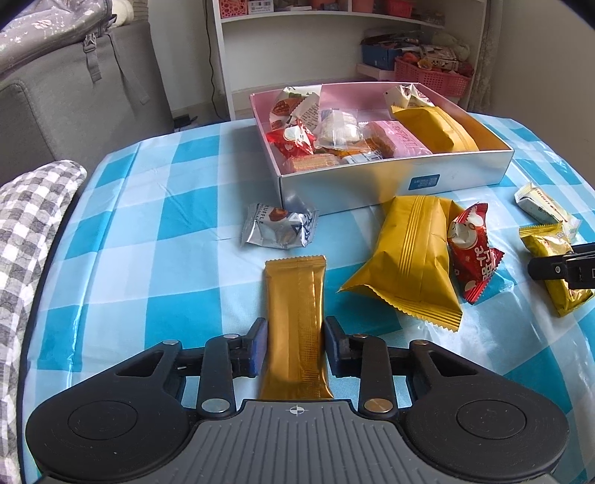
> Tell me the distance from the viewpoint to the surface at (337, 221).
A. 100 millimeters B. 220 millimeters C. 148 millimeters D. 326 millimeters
B. 220 millimeters
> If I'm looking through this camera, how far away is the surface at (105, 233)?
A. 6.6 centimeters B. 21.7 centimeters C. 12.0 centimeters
B. 21.7 centimeters
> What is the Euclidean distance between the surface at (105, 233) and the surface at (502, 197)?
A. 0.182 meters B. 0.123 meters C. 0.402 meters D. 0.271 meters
C. 0.402 meters
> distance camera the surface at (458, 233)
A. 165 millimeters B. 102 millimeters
A. 165 millimeters
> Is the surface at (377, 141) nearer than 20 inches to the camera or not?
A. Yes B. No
A. Yes
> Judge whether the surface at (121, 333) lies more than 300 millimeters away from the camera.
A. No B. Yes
A. No
